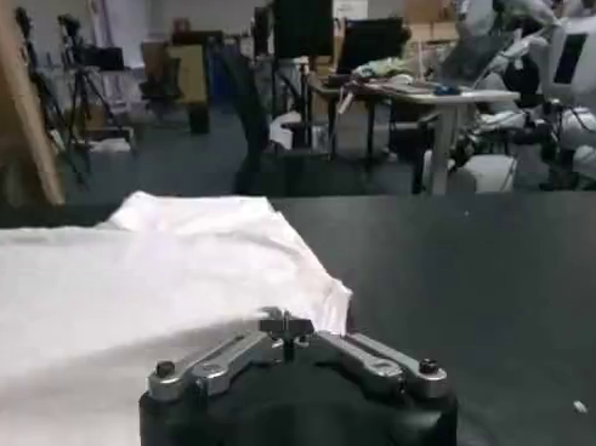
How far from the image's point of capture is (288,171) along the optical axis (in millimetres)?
1457

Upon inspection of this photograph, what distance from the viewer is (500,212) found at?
484 millimetres

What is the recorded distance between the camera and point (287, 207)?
0.514 meters

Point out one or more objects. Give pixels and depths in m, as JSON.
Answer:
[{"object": "T-shirt", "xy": [79, 303], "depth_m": 0.306}]

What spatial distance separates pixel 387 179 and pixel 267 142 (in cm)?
188.1

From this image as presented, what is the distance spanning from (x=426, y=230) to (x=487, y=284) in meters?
0.108

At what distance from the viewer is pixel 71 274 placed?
1.136ft

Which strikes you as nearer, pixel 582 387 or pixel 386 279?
pixel 582 387

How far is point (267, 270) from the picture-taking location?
0.354m

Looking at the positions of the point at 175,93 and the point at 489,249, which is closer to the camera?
the point at 489,249

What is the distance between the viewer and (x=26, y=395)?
0.223 metres

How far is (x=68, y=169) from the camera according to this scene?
3.674m

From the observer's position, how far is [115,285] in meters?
0.331

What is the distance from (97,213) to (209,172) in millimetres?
3227

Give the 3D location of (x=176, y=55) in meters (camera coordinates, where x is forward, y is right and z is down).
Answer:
(6.098, -1.921, -2.643)

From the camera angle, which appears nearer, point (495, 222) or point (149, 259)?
point (149, 259)

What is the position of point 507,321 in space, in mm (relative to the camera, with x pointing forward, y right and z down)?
(299, 152, 72)

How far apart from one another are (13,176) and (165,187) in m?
2.205
